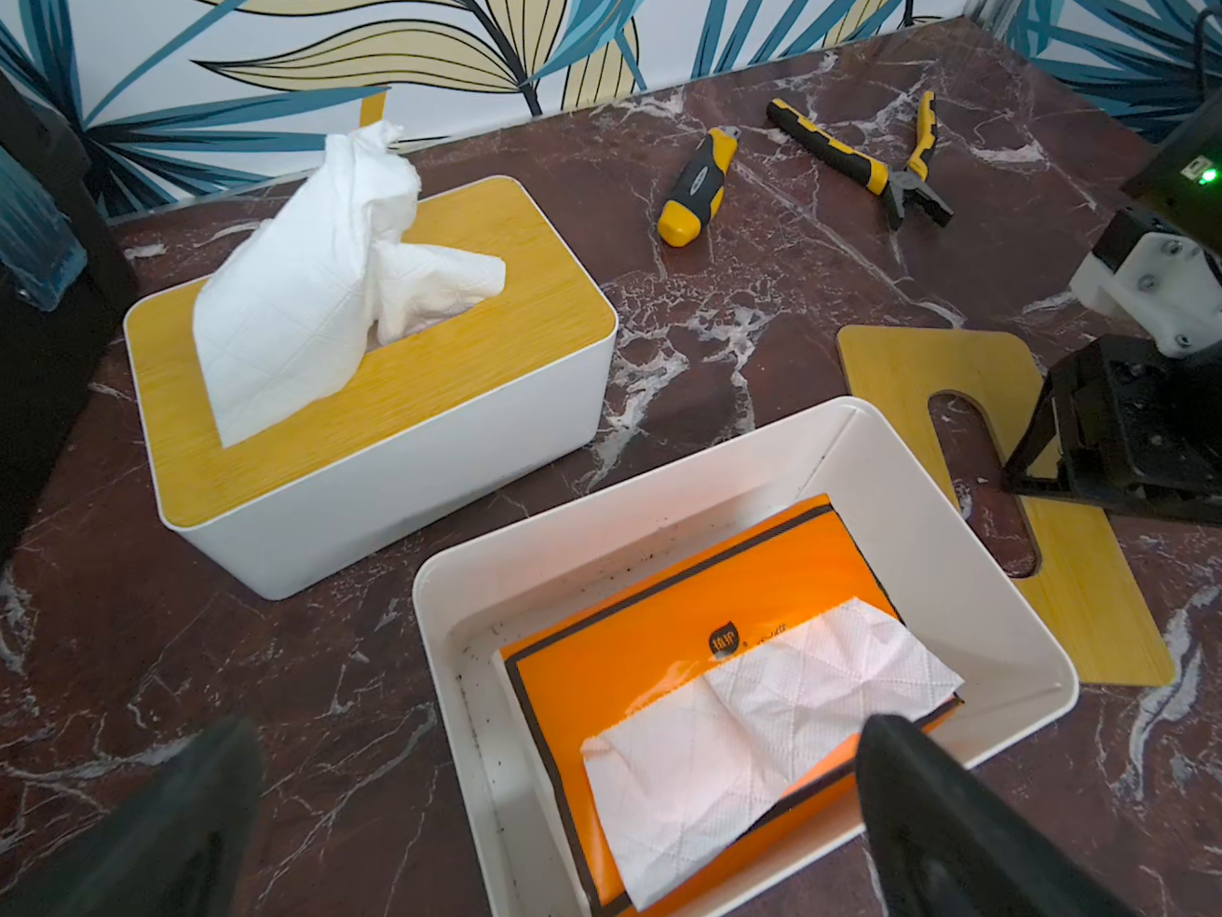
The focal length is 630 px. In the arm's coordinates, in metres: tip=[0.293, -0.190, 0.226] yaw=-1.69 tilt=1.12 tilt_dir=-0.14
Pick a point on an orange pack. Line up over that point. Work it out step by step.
Orange pack: at (590, 671)
Where the gripper would land: (530, 839)
Offset right in the image ≈ 0.020 m
Offset up in the image ≈ 0.045 m
Image right, in the arm's axes = (cos(yaw), sin(yaw)) = (cos(-1.69), sin(-1.69)) = (-0.119, -0.993)
Image up, in the arm's axes = (-sin(yaw), cos(yaw)) = (0.993, -0.119)
Move = offset right * image right + offset up * image up = 0.020 * (-0.119, -0.993) + 0.045 * (0.993, -0.119) = (0.042, -0.025) m
Target = tip + move = (0.293, -0.190) + (0.042, -0.025) = (0.335, -0.215) m
Length of the move = sqrt(0.042^2 + (-0.025)^2) = 0.049 m
Lined up before the move (within 0.02 m)? 0.049 >= 0.02, so no
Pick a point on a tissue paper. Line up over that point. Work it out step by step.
Tissue paper: at (702, 759)
Where the gripper would land: (530, 839)
Offset right in the image ≈ 0.057 m
Offset up in the image ≈ 0.017 m
Image right, in the arm's axes = (cos(yaw), sin(yaw)) = (cos(-1.69), sin(-1.69)) = (-0.119, -0.993)
Image up, in the arm's axes = (-sin(yaw), cos(yaw)) = (0.993, -0.119)
Move = offset right * image right + offset up * image up = 0.057 * (-0.119, -0.993) + 0.017 * (0.993, -0.119) = (0.010, -0.059) m
Target = tip + move = (0.293, -0.190) + (0.010, -0.059) = (0.303, -0.249) m
Length of the move = sqrt(0.010^2 + (-0.059)^2) = 0.060 m
Lined up before the move (within 0.02 m)? 0.060 >= 0.02, so no
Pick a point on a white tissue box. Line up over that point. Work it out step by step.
White tissue box: at (467, 403)
Where the gripper would land: (530, 839)
Offset right in the image ≈ -0.033 m
Offset up in the image ≈ 0.145 m
Image right, in the arm's axes = (cos(yaw), sin(yaw)) = (cos(-1.69), sin(-1.69)) = (-0.119, -0.993)
Image up, in the arm's axes = (-sin(yaw), cos(yaw)) = (0.993, -0.119)
Move = offset right * image right + offset up * image up = -0.033 * (-0.119, -0.993) + 0.145 * (0.993, -0.119) = (0.148, 0.016) m
Target = tip + move = (0.293, -0.190) + (0.148, 0.016) = (0.441, -0.174) m
Length of the move = sqrt(0.148^2 + 0.016^2) = 0.149 m
Lined up before the move (within 0.02 m)? 0.149 >= 0.02, so no
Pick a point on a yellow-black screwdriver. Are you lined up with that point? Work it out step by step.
Yellow-black screwdriver: at (697, 193)
Where the gripper would land: (530, 839)
Offset right in the image ≈ 0.114 m
Offset up in the image ≈ 0.373 m
Image right, in the arm's axes = (cos(yaw), sin(yaw)) = (cos(-1.69), sin(-1.69)) = (-0.119, -0.993)
Image up, in the arm's axes = (-sin(yaw), cos(yaw)) = (0.993, -0.119)
Move = offset right * image right + offset up * image up = 0.114 * (-0.119, -0.993) + 0.373 * (0.993, -0.119) = (0.357, -0.158) m
Target = tip + move = (0.293, -0.190) + (0.357, -0.158) = (0.650, -0.348) m
Length of the move = sqrt(0.357^2 + (-0.158)^2) = 0.390 m
Lined up (within 0.02 m)? 0.390 >= 0.02, so no
